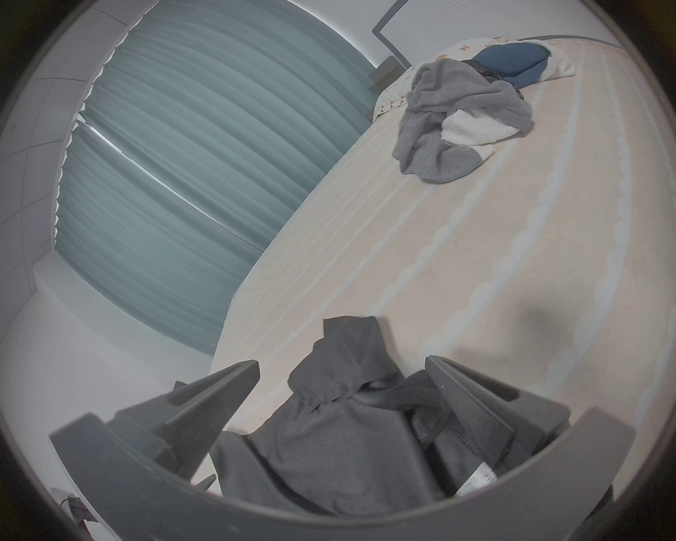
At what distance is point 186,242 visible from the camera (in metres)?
1.209

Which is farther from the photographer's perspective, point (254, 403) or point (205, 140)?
point (205, 140)

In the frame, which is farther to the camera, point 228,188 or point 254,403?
point 228,188

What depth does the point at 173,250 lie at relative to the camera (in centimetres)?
119.8

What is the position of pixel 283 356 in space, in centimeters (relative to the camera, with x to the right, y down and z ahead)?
(-9.1, 14.5, 28.6)

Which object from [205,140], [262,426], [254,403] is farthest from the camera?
[205,140]

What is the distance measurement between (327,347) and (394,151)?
0.344m

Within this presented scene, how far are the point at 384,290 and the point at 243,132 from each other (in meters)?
1.408

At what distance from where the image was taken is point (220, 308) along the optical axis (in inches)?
62.14

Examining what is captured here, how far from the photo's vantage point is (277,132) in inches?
40.51

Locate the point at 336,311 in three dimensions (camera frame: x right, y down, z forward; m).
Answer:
(-0.002, 0.057, 0.248)

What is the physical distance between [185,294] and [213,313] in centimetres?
33.5

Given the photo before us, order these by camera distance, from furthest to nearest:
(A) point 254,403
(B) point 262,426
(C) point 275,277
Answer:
(C) point 275,277, (A) point 254,403, (B) point 262,426

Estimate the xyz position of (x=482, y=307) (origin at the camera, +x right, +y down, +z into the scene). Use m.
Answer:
(0.111, 0.028, 0.115)

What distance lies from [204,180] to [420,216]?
1.468m

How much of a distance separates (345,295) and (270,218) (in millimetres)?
1264

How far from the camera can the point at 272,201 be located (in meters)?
1.257

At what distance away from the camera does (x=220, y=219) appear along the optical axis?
1.212m

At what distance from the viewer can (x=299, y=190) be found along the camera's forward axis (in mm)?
1266

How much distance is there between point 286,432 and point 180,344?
2467 mm

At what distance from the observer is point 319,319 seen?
10.52 inches

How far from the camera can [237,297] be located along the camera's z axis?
1072 mm
